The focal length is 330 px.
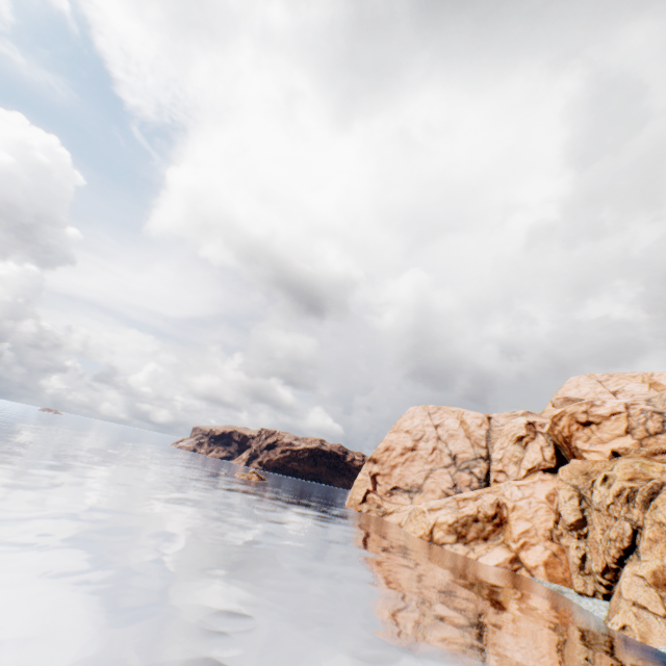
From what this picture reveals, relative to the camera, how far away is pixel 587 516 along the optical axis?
35.5 metres

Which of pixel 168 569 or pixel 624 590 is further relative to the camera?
pixel 624 590

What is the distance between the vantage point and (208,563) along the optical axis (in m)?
22.0

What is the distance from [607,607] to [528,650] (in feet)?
62.5

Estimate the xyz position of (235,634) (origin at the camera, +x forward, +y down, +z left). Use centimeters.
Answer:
(1458, 1319, 426)

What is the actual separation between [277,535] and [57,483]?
23764 millimetres

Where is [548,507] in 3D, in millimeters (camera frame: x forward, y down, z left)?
(46750, 24471, -30314)

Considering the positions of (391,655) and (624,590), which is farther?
(624,590)

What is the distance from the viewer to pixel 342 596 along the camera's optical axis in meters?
21.4

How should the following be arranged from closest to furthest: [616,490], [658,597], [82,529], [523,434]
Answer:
[82,529]
[658,597]
[616,490]
[523,434]

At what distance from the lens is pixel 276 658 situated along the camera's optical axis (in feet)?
44.3

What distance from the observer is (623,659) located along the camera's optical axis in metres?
21.2

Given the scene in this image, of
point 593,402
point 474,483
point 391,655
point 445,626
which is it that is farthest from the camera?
point 474,483

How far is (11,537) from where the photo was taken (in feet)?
63.3

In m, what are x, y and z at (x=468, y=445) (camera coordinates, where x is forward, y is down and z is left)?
(75.56, 25.62, -30.82)

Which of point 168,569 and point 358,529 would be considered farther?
point 358,529

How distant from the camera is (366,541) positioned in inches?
1565

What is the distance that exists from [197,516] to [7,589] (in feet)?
69.0

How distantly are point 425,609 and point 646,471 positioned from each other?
3080 centimetres

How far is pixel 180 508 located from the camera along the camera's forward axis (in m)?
35.7

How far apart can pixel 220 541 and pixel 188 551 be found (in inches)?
164

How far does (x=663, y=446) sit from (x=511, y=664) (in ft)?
129

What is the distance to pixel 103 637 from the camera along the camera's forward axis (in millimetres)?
12469
